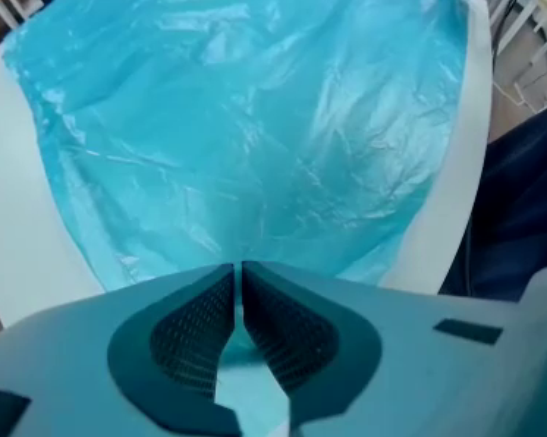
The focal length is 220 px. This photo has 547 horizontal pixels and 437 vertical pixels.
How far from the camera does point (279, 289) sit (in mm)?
93

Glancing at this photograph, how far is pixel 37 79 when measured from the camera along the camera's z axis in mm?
116

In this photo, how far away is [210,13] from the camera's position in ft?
0.491

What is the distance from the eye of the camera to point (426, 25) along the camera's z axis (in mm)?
192

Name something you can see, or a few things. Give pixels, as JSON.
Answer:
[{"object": "bag", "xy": [252, 72]}]

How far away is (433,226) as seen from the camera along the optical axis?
7.87 inches

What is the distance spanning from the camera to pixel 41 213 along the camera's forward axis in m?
0.122

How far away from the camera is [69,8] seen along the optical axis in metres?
0.133

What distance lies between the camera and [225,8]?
152 millimetres
